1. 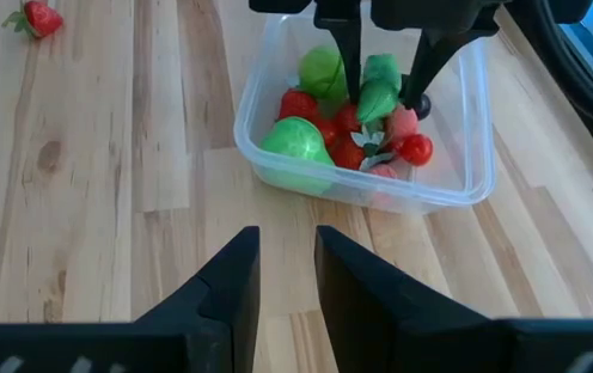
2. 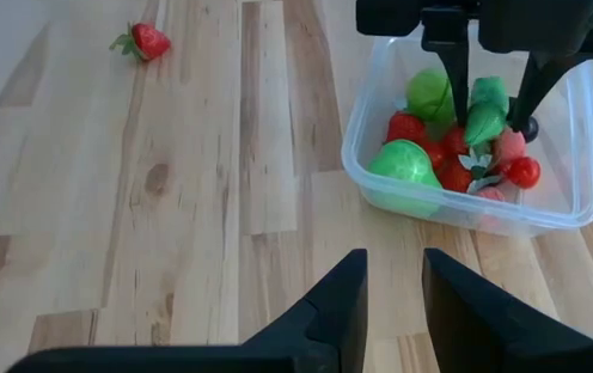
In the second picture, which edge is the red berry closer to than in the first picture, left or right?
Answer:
right
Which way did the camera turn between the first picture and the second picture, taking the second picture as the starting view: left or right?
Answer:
right
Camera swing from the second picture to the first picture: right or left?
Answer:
right
